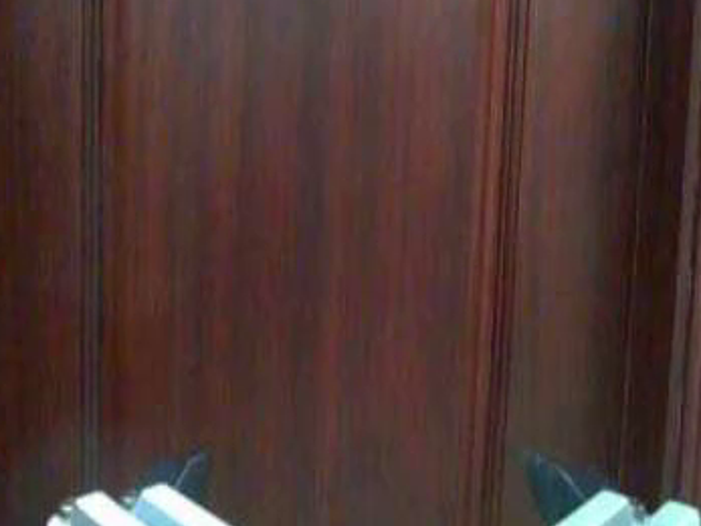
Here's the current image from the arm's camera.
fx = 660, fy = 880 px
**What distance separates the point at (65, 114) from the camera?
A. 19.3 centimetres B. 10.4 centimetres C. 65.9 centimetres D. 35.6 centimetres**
C. 65.9 centimetres

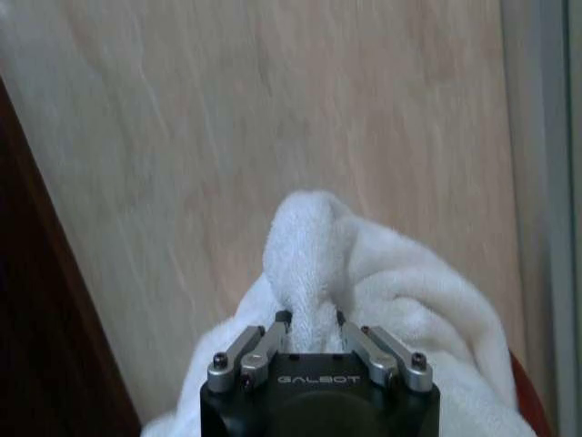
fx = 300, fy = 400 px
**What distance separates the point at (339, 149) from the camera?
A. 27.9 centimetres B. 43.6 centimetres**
A. 27.9 centimetres

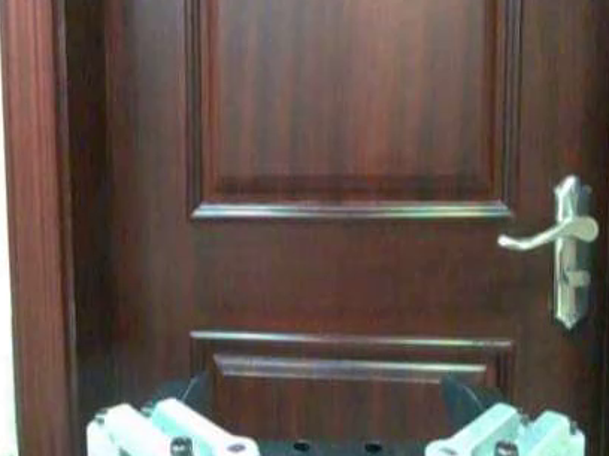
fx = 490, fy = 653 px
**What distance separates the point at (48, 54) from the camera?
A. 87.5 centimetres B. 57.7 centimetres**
B. 57.7 centimetres

